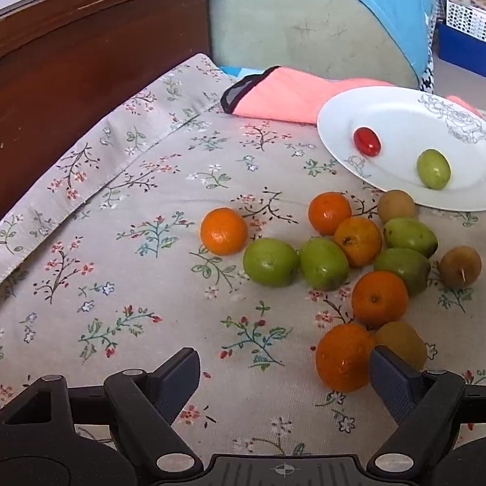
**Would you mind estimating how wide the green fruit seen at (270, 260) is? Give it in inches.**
1.3 inches

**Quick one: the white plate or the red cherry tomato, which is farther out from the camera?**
the white plate

